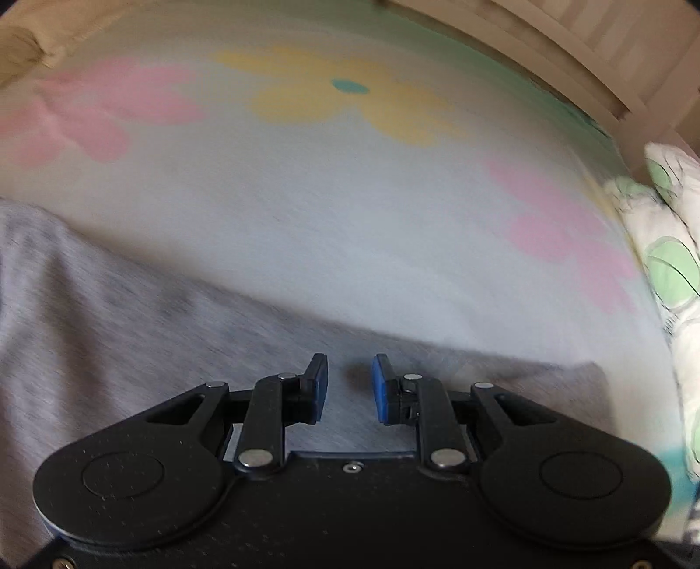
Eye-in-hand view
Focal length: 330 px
Estimate how far from the lens the flower-print bed sheet seen at (350, 210) is. I need it in millimetres.
Answer: about 269 mm
How far does the surface at (167, 154) lie from the point of view of this shot? I need it in millimetres.
Answer: about 236 mm
Depth to the surface at (576, 287), please. I need it in millimetres.
Answer: about 327 mm
